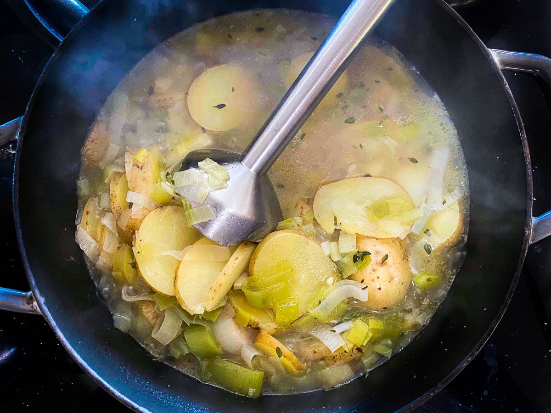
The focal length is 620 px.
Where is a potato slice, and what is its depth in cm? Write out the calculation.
Pixel: (353, 204)
Edges: (314, 214), (406, 192)
Apparent span = sqrt((406 - 314)^2 + (214 - 192)^2) = 95 px
True span: about 6.1 cm
Distance from the camera = focal length * true span / apparent span = 620 * 6.1 / 95 = 39.8 cm
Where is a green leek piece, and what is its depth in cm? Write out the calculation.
Pixel: (235, 377)
Edges: (204, 365), (261, 387)
Apparent span = sqrt((261 - 204)^2 + (387 - 365)^2) = 61 px
True span: about 4.1 cm
Distance from the camera = focal length * true span / apparent span = 620 * 4.1 / 61 = 41.7 cm
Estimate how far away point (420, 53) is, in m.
0.430
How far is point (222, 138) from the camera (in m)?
0.428
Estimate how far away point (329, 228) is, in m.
0.404
